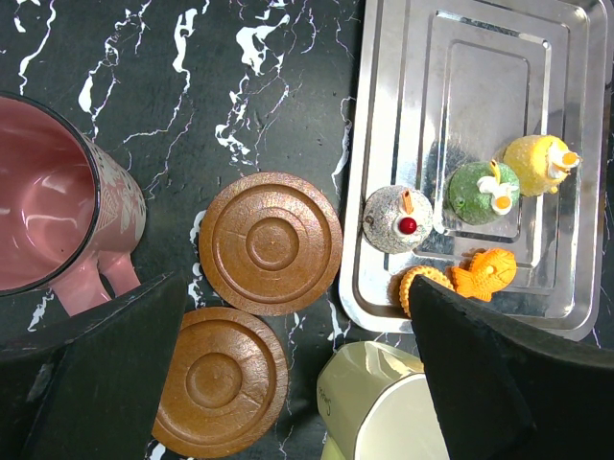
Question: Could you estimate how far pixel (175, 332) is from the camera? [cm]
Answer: Maybe 13.7 cm.

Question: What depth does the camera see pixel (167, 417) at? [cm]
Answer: The depth is 26.5 cm.

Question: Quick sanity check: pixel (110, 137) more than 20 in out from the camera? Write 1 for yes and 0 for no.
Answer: 0

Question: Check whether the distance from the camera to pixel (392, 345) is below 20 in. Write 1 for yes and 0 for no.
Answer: 1

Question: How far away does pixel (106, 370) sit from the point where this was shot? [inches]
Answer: Maybe 3.5 in.

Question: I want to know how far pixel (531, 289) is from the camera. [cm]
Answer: It's about 34.5 cm away.

